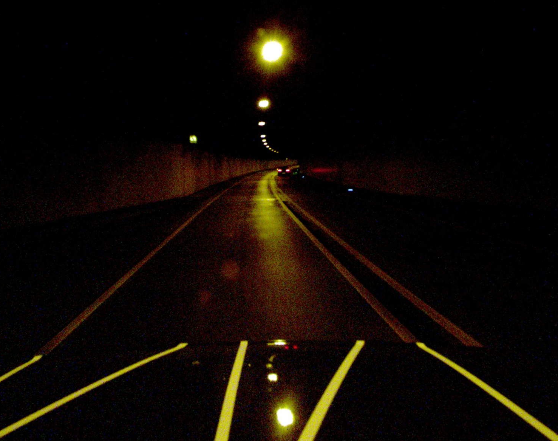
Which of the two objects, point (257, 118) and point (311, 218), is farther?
point (257, 118)

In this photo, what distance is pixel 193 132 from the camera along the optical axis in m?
18.5

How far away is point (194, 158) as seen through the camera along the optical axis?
1877 centimetres

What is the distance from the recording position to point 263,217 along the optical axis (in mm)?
10865

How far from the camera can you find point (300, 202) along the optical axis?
48.6ft

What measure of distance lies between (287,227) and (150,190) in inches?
275

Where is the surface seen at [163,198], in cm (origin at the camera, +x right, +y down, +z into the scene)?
(-495, -91, 1443)

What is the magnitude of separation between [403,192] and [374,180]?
275 cm

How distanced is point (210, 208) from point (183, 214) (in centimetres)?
219

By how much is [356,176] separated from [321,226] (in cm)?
1307

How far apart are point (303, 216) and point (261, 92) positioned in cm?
665

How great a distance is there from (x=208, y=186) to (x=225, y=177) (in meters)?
9.90

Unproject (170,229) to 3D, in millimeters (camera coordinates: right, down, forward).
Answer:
(-3030, 247, 9545)

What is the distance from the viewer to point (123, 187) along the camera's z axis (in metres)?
11.7

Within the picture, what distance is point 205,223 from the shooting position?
10535 mm

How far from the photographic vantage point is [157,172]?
1385cm

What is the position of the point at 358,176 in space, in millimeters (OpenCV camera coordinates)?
(4810, -2685, 21015)

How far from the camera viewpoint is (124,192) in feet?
38.5

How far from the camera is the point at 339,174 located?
26.0m
